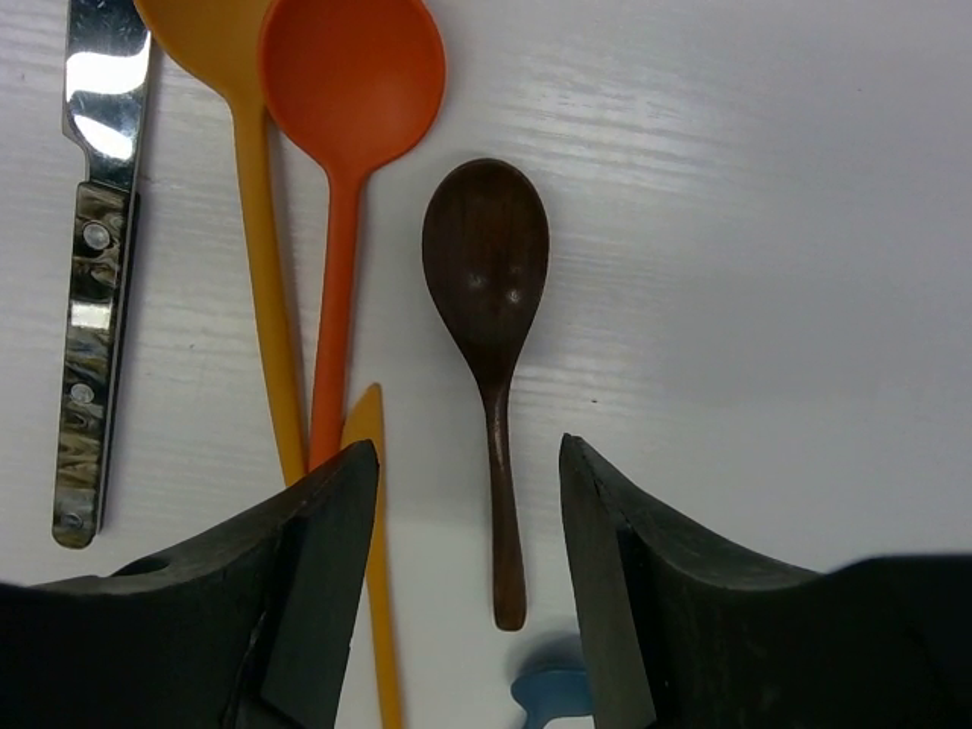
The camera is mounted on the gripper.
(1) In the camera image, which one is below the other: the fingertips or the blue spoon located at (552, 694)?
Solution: the blue spoon located at (552, 694)
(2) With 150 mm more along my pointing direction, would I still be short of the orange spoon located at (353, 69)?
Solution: no
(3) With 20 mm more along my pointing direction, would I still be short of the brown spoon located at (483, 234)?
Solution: yes
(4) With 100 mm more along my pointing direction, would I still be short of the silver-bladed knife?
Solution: no
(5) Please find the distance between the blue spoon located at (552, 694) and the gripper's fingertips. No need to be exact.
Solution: 144 mm
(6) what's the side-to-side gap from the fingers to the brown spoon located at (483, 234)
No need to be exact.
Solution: right by 4 mm
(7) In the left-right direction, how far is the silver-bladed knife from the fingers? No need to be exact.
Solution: left by 84 mm
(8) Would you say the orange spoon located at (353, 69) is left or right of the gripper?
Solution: left
